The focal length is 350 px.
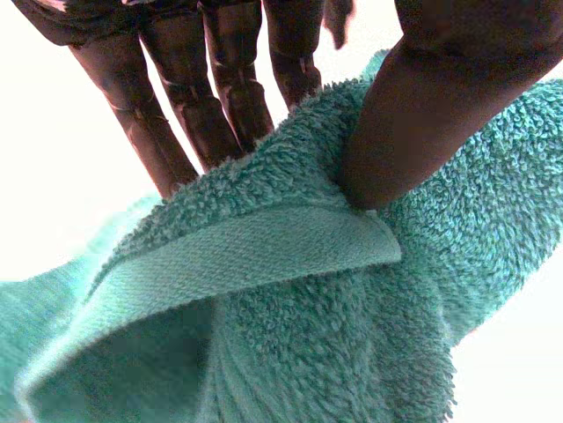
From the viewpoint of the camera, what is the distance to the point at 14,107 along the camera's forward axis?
1.743ft

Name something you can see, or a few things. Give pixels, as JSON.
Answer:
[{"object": "green towel", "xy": [290, 291]}]
